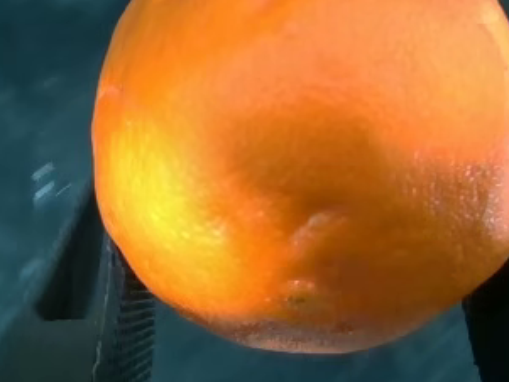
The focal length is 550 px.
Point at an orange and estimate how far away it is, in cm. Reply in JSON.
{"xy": [318, 119], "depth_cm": 5.6}
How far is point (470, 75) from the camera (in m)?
0.063
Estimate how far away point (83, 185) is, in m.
0.153
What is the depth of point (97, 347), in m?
0.071
